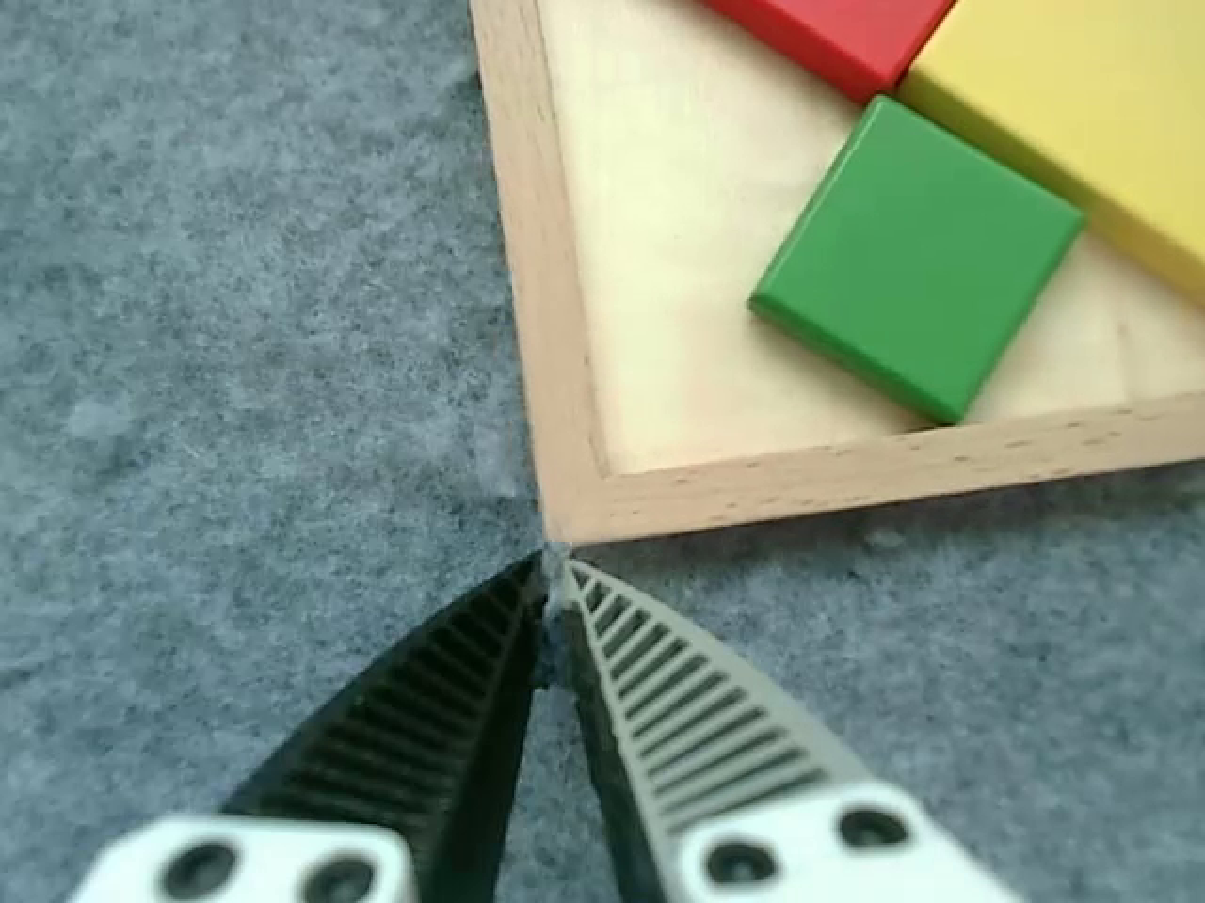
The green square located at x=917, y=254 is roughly 0.034 metres across.
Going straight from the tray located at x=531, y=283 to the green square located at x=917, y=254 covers 0.056 metres.
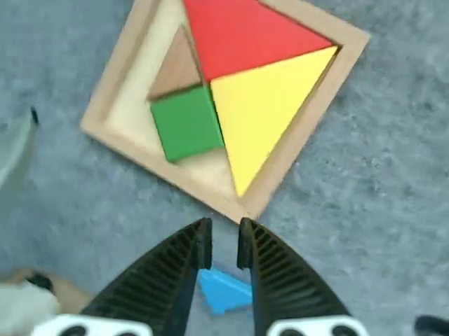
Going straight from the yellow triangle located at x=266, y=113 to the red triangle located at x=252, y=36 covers 0.040 metres.
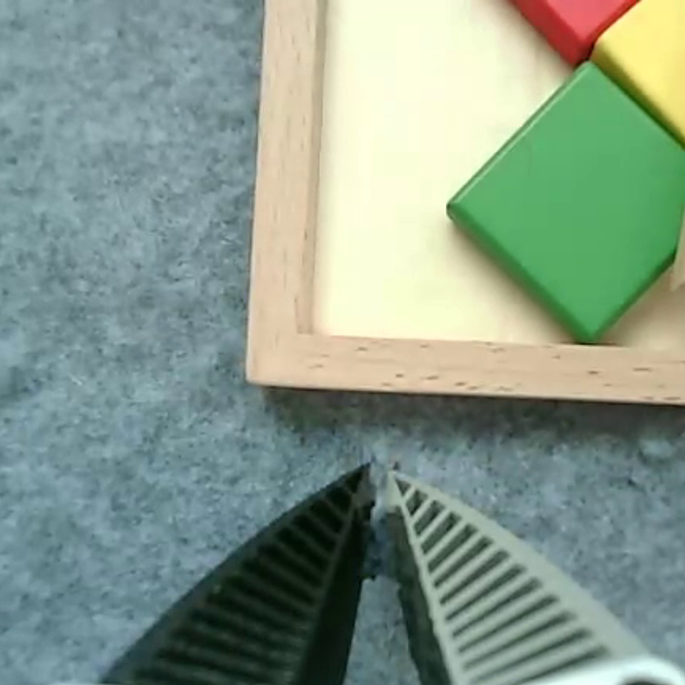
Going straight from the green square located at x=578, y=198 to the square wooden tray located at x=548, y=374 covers 0.030 metres.
